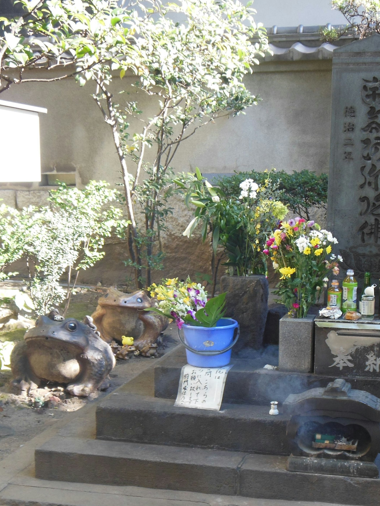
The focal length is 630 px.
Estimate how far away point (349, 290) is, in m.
4.918
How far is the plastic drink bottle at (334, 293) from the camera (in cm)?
490.6
